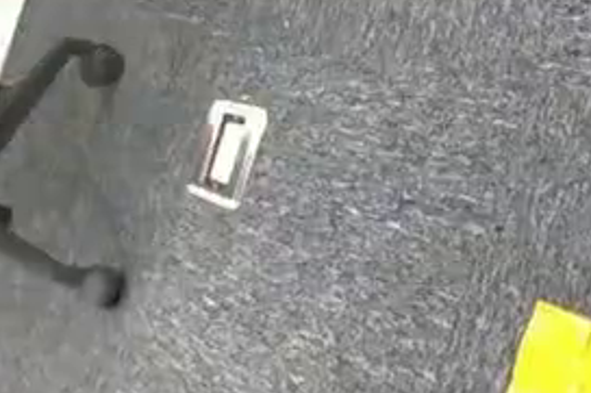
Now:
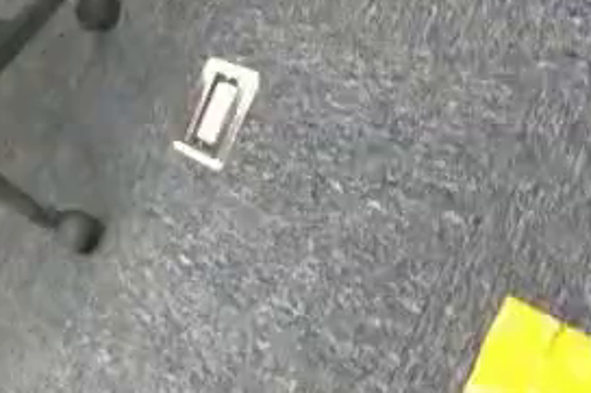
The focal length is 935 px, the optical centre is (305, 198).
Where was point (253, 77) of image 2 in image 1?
[260, 114]
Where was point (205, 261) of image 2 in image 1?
[230, 301]
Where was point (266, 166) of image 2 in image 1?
[281, 199]
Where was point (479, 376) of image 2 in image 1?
[518, 385]
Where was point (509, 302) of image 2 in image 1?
[540, 307]
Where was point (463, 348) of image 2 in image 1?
[499, 359]
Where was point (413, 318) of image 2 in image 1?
[445, 334]
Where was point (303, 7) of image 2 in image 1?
[302, 39]
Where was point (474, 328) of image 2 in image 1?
[508, 338]
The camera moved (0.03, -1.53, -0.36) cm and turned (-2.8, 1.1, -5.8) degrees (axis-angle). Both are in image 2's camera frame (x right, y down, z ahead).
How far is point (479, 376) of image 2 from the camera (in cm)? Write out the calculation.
Same point in image 1: (518, 385)
Lens distortion: small
Without the rotation = (518, 385) rotated by (2.8, -1.1, 5.8) degrees = (480, 357)
Shift in y = 357 - 376 = -19 px
Pixels from centre = 357 - 198 = 159 px
Depth = (focal length * move down - pixels from centre * move ahead) / shift = (935 * (-1.53) - 159 * (-0.36)) / (-19) = (-1430.55 - (-57.24)) / (-19) = -1373.31 / (-19) = 72.3 cm
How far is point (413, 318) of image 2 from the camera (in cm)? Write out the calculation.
Same point in image 1: (445, 334)
Lens distortion: small
Without the rotation = (445, 334) rotated by (2.8, -1.1, 5.8) degrees = (414, 300)
Shift in y = 300 - 318 = -18 px
Pixels from centre = 300 - 198 = 102 px
Depth = (focal length * move down - pixels from centre * move ahead) / shift = (935 * (-1.53) - 102 * (-0.36)) / (-18) = (-1430.55 - (-36.72)) / (-18) = -1393.83 / (-18) = 77.4 cm
